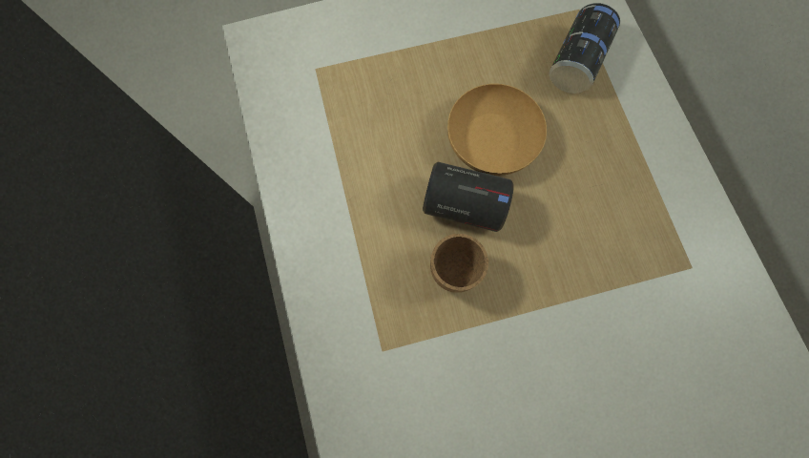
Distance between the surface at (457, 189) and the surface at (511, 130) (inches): 6.7 inches
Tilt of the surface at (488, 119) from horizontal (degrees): 0 deg
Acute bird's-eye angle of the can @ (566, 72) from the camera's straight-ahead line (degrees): 28 deg
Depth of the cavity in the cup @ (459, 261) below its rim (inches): 2.3 inches
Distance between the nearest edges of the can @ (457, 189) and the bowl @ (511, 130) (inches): 0.2 inches
